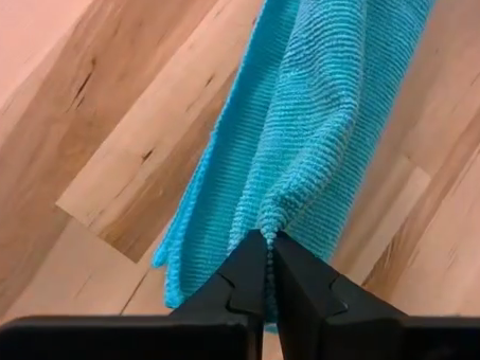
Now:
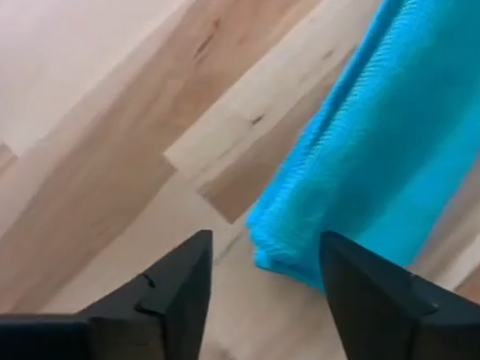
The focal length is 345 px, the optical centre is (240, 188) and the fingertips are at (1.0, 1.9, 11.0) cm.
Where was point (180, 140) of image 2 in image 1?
[72, 185]
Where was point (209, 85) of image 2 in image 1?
[94, 125]
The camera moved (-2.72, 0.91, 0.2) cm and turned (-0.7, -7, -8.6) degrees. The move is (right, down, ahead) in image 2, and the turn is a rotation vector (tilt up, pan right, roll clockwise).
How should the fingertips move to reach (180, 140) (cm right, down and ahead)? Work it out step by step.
Match in image 1: (72, 185)
Lens distortion: small
Without the rotation = (72, 185) rotated by (0.7, 7, 8.6) degrees = (124, 160)
Parallax in x = 124 − 180 = -56 px
Pixels from centre = 124 − 240 = -116 px
Depth = (focal length × move right − pixels from centre × move ahead) ÷ parallax = (345 × (-2.72) − (-116) × 0.2) ÷ (-56) = (-938.4 − (-23.2)) ÷ (-56) = -915.2 ÷ (-56) = 16.3 cm
Right of the camera = (x − centre x) × depth ÷ focal length = (180 − 240) × 16.3 ÷ 345 = -2.8 cm
Down from the camera = (y − centre y) × depth ÷ focal length = (140 − 188) × 16.3 ÷ 345 = -2.3 cm
From the fingertips = (right, down, depth) − fingertips = (-2.8, -2.3, 16.3) − (1.0, 1.9, 11.0) = (-3.8, -4.2, 5.3) cm
Is that point where the fingertips would close? no
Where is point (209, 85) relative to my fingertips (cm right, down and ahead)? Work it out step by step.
Match in image 1: (94, 125)
Lens distortion: small
Without the rotation = (94, 125) rotated by (0.7, 7, 8.6) degrees = (152, 106)
Parallax in x = 152 − 209 = -57 px
Pixels from centre = 152 − 240 = -88 px
Depth = (focal length × move right − pixels from centre × move ahead) ÷ parallax = (345 × (-2.72) − (-88) × 0.2) ÷ (-57) = (-938.4 − (-17.6)) ÷ (-57) = -920.8 ÷ (-57) = 16.2 cm
Right of the camera = (x − centre x) × depth ÷ focal length = (209 − 240) × 16.2 ÷ 345 = -1.5 cm
Down from the camera = (y − centre y) × depth ÷ focal length = (85 − 188) × 16.2 ÷ 345 = -4.8 cm
From the fingertips = (right, down, depth) − fingertips = (-1.5, -4.8, 16.2) − (1.0, 1.9, 11.0) = (-2.5, -6.7, 5.2) cm
Is that point where the fingertips would close? no
